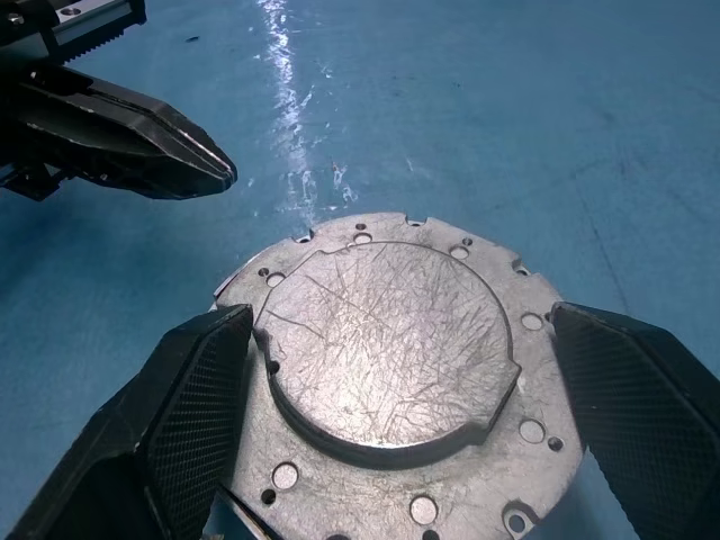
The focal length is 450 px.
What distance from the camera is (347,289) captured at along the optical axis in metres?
0.109

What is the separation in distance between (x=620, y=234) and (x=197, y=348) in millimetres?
184

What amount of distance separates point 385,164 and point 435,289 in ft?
0.431

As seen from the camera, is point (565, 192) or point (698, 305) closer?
point (698, 305)

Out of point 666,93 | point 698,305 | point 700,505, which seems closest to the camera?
point 700,505

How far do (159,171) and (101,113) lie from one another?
0.079 ft

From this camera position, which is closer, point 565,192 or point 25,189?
point 25,189

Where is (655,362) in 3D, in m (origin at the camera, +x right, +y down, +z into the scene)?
(0.048, 0.015, 0.070)

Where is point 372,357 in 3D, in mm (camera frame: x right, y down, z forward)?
(5, 19, 96)

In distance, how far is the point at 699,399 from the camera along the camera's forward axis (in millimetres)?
62

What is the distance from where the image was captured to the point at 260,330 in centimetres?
10.5

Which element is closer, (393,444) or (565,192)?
(393,444)

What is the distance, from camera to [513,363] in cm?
9.4

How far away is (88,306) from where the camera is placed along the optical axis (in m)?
0.164

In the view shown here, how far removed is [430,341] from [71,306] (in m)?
0.139

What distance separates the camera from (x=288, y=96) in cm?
25.6

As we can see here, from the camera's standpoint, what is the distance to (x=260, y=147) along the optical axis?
0.743 ft

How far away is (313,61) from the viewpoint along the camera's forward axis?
0.279 metres

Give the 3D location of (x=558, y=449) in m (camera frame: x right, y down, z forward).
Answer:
(0.040, 0.035, 0.086)

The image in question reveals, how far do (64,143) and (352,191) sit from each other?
11.7 cm

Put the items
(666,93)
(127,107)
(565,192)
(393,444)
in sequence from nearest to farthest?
(393,444)
(127,107)
(565,192)
(666,93)

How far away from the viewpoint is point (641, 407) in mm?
72

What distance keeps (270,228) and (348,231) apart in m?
0.074
